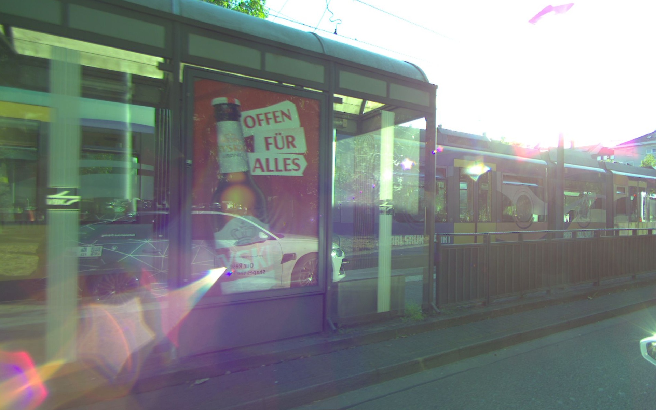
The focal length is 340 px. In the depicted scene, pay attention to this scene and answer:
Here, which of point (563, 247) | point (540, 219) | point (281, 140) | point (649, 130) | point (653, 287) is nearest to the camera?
point (281, 140)

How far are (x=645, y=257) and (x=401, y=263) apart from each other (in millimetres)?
4906

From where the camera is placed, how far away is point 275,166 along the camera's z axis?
3.01 m

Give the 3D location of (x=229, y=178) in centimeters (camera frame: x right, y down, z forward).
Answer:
(-85, -24, 284)

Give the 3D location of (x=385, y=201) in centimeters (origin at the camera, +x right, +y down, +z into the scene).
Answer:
(60, -6, 362)

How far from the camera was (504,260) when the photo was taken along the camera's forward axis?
470 centimetres

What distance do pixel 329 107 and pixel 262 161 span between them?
0.85 m

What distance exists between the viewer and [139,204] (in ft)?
15.9

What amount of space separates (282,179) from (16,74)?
287 cm

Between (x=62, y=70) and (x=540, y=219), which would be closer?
(x=62, y=70)

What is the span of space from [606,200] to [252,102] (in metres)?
13.3

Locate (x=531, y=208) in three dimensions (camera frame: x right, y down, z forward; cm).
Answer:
(560, 3, 936)

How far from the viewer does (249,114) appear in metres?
2.93

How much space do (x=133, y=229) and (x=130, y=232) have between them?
0.17 ft

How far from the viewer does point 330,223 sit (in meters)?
3.27

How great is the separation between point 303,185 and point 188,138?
1.06 meters

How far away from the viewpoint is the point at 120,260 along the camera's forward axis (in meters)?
4.72

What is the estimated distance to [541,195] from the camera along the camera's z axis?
31.6 feet

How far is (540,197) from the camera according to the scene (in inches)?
379

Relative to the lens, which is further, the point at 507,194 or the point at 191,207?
the point at 507,194

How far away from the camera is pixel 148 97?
3.93 metres

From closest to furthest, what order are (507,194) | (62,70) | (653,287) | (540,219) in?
(62,70) < (653,287) < (507,194) < (540,219)

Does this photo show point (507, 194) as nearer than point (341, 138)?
No
